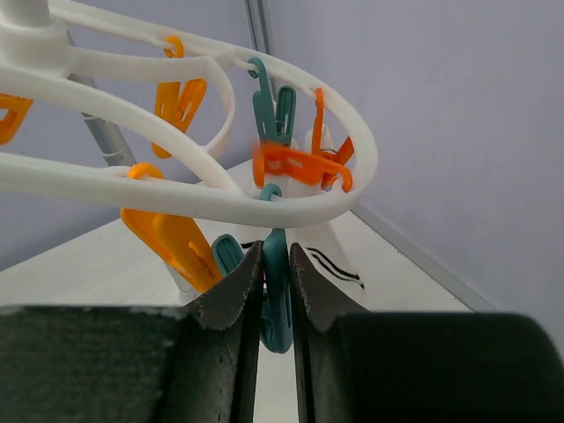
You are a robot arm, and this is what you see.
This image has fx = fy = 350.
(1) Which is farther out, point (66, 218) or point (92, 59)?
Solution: point (66, 218)
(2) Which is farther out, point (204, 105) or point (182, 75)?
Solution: point (204, 105)
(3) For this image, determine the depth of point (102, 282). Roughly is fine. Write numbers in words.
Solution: fifty-three centimetres
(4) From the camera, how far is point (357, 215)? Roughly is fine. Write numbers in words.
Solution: fifty-seven centimetres
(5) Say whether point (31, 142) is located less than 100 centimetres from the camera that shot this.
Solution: yes
